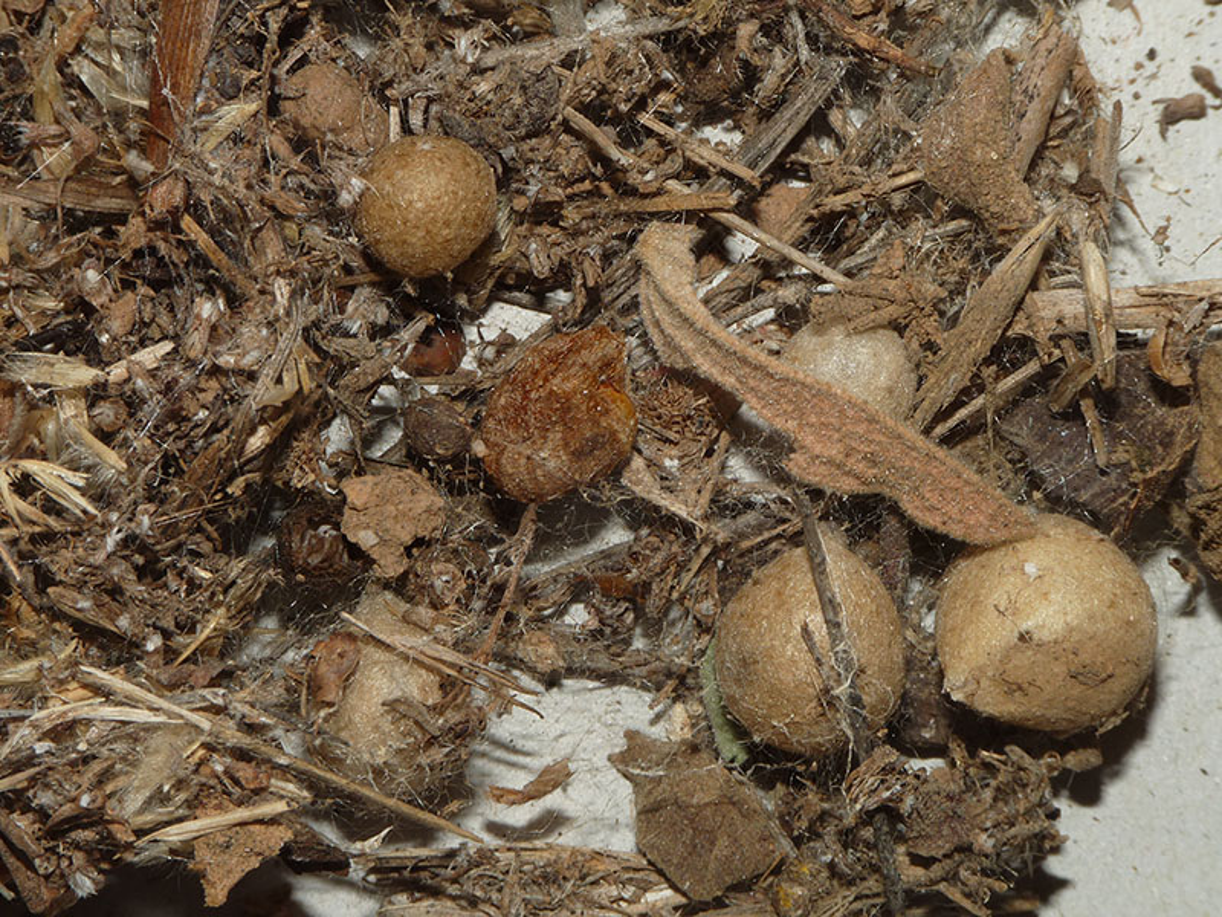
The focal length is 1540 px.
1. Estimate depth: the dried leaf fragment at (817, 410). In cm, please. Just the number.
6.2
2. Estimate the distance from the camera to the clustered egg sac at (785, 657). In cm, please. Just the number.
6.0
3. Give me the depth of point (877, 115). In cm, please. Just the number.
6.6
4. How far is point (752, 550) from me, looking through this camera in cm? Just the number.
6.6
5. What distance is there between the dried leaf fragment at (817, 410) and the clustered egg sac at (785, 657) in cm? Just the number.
1.0
